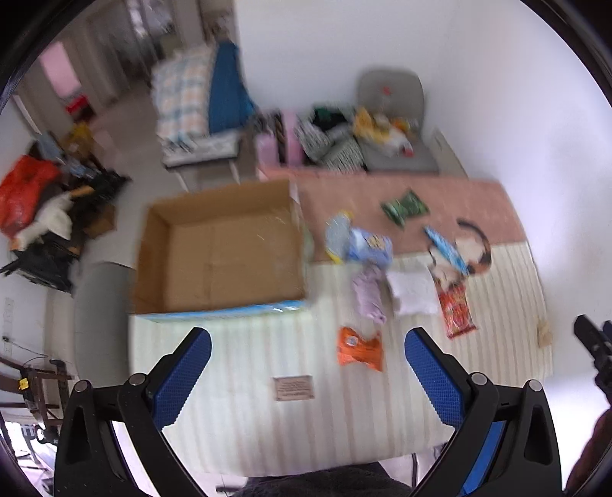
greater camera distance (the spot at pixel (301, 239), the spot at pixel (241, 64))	the spot at pixel (241, 64)
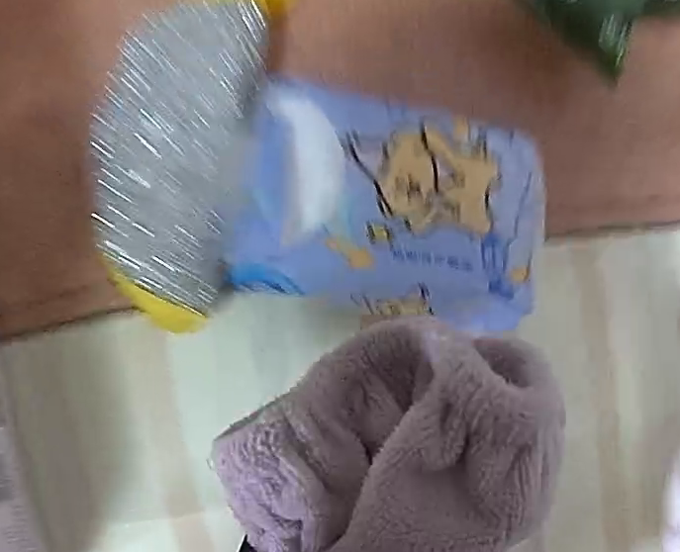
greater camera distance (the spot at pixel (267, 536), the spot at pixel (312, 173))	the spot at pixel (312, 173)
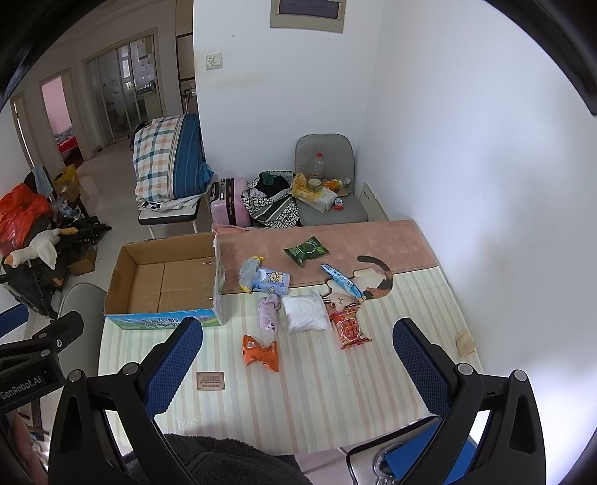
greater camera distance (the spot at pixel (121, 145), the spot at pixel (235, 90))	the spot at pixel (121, 145)
